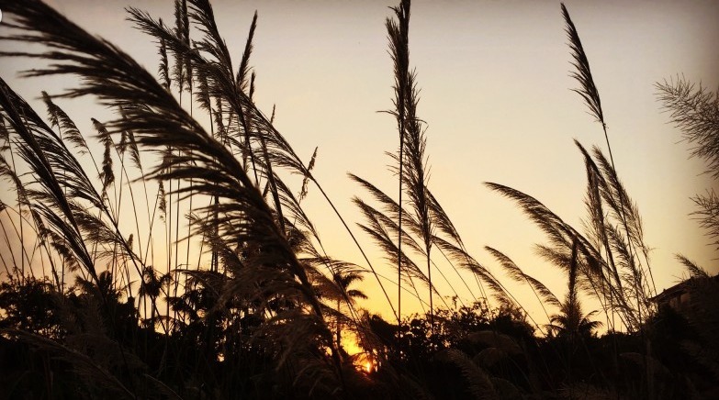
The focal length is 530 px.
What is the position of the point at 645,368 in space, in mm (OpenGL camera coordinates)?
(1374, -810, -2547)

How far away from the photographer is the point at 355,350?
8.57 ft

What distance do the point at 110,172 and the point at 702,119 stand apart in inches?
175

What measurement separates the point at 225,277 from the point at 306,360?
3.94 feet

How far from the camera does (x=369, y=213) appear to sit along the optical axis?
3281 mm

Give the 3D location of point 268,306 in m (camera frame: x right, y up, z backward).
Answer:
(-0.39, -0.45, -2.25)

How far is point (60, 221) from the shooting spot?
7.54 feet

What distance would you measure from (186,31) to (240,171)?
2.71 meters

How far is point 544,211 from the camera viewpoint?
10.1 feet

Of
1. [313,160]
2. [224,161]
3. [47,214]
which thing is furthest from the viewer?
[313,160]

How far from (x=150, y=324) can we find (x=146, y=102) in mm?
2458

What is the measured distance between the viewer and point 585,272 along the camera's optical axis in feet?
10.8

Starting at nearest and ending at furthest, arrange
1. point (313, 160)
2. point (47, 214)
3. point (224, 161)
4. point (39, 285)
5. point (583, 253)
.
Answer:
1. point (224, 161)
2. point (47, 214)
3. point (583, 253)
4. point (39, 285)
5. point (313, 160)

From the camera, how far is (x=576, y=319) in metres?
2.93

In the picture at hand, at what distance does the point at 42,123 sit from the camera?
8.28 feet

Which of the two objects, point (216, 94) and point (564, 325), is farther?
point (564, 325)

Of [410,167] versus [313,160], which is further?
[313,160]

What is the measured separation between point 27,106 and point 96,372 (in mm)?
1296

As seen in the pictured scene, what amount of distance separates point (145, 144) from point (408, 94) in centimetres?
140

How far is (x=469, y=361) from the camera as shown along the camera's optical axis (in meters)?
2.56

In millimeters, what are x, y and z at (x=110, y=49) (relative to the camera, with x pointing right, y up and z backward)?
(-589, 357, -1253)

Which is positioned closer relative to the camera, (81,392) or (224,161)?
(224,161)

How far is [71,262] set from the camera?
149 inches
